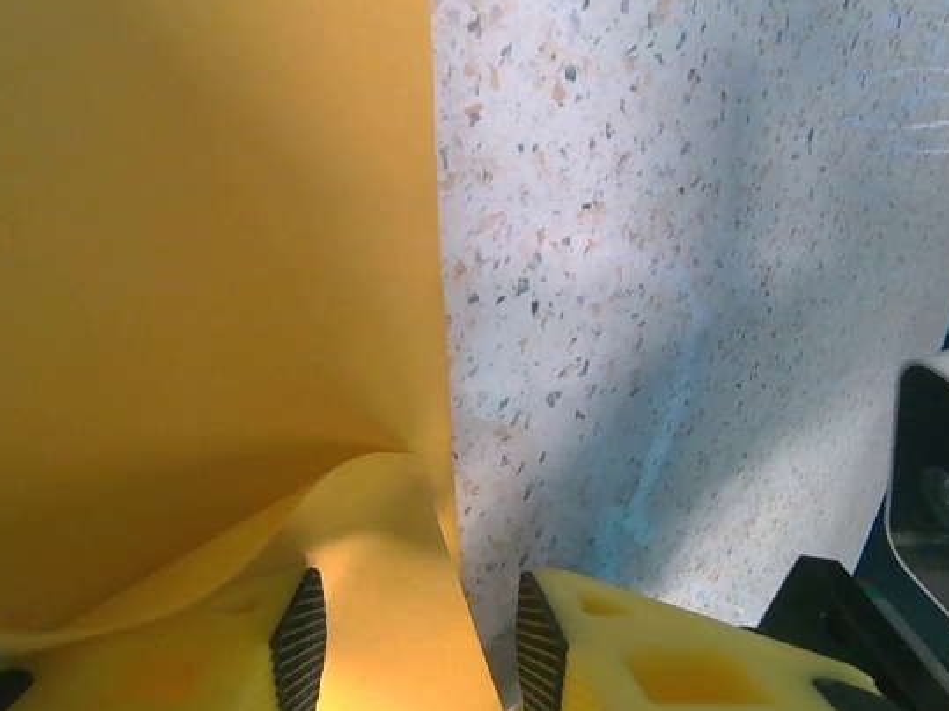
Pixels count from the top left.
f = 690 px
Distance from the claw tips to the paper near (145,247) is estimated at 5.9 centimeters.
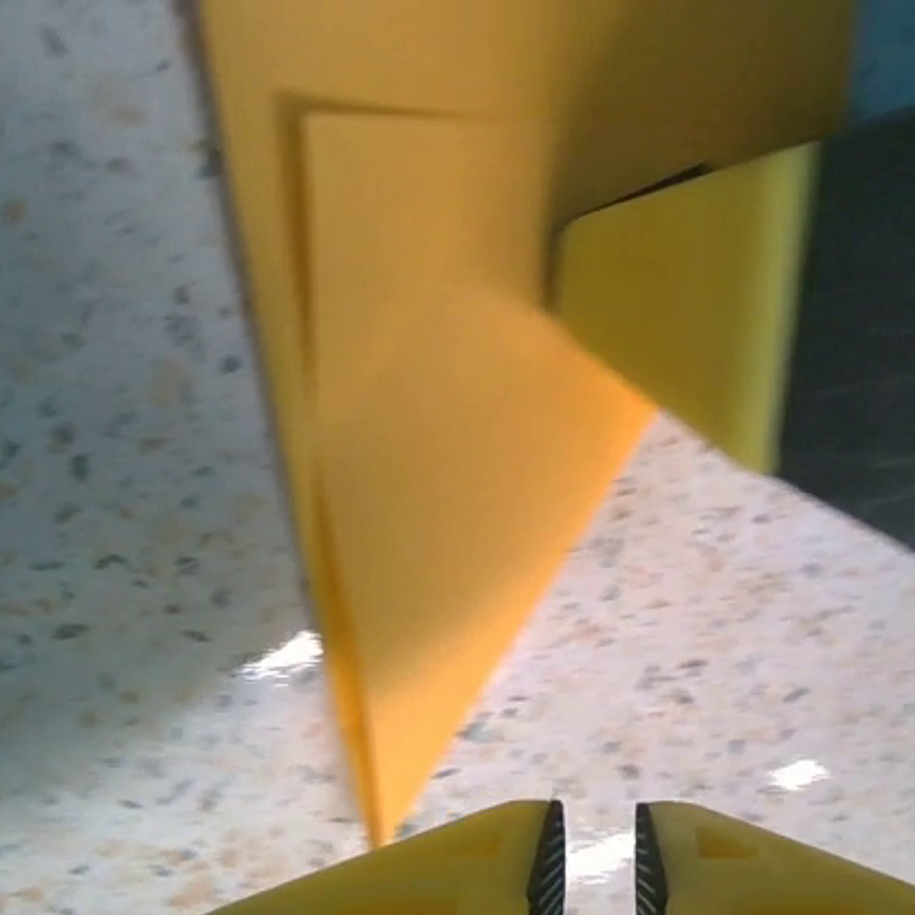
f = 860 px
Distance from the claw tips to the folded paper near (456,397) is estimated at 5.9 centimeters.
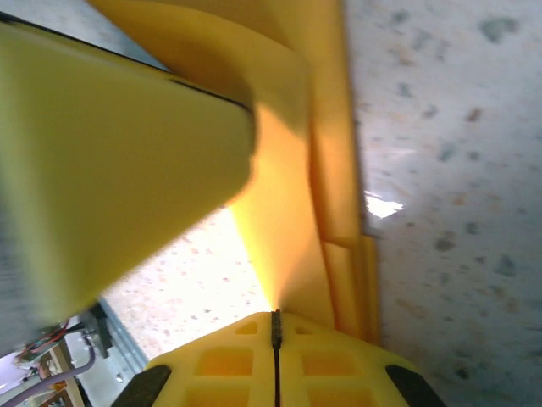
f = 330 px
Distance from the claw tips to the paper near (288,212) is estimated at 3.5 centimeters.
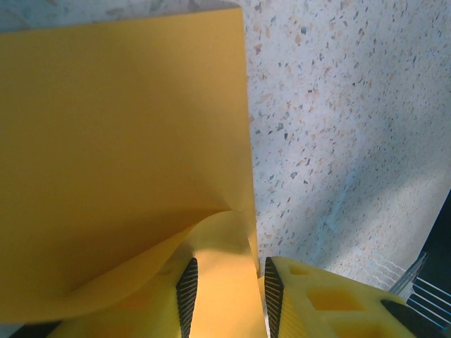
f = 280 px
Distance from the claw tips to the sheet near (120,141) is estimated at 5.7 centimeters.
